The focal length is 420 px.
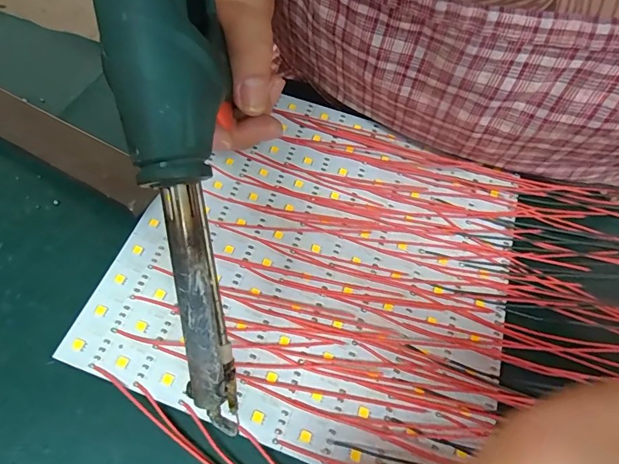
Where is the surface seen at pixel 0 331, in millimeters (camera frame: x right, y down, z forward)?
(-158, 51, 202)

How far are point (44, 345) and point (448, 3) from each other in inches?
9.75

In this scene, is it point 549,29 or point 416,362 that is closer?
point 549,29

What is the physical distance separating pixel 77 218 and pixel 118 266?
4.2cm

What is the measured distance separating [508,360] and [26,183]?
0.29 meters

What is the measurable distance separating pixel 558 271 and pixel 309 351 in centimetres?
15.4

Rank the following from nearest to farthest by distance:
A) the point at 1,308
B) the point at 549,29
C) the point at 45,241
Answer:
1. the point at 549,29
2. the point at 1,308
3. the point at 45,241

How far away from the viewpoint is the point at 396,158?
0.939 ft

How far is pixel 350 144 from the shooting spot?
0.29 m

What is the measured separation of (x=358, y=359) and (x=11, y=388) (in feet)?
0.56

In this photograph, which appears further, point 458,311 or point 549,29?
point 458,311

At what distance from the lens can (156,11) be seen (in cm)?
13.3

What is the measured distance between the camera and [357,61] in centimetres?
23.5

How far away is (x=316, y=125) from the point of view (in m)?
0.29

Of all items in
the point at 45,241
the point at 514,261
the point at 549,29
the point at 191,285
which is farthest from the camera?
the point at 514,261

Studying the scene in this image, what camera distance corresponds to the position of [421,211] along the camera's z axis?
0.27m

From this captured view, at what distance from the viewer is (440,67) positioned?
0.21m

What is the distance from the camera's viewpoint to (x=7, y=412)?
0.613 feet

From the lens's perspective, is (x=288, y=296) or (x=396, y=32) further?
(x=288, y=296)

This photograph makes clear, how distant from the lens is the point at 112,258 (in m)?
0.23

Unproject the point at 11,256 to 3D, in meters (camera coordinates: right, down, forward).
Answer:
(-0.167, 0.014, 0.221)

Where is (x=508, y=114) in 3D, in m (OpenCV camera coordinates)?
(0.099, -0.059, 0.221)

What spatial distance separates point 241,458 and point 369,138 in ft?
0.68
